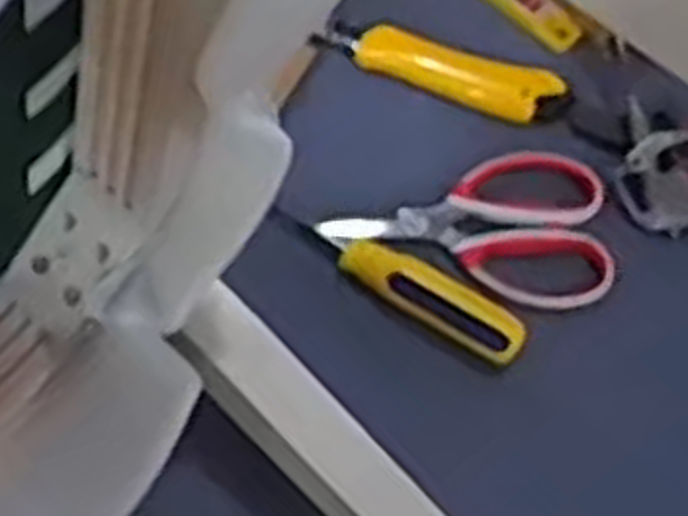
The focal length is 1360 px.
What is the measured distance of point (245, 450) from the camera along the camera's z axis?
0.752 metres

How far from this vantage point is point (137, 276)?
2.212 ft

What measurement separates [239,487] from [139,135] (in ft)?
0.813

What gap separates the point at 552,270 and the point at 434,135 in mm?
125

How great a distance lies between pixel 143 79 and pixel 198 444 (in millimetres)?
267

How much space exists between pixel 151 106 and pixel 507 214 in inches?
13.38

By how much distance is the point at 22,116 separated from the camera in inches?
22.68

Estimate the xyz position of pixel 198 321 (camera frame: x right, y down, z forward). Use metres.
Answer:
(-0.076, 0.033, 0.704)

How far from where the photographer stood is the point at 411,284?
0.814 m

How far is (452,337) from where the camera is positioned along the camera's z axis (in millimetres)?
819

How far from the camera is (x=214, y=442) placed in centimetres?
75.3

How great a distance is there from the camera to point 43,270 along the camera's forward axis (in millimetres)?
692

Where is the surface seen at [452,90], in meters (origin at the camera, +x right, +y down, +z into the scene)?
(0.068, -0.108, 0.891)

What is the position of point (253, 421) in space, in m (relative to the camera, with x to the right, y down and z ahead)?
(-0.049, 0.086, 0.723)

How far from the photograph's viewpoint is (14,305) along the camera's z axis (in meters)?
0.700

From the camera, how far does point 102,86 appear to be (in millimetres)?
582
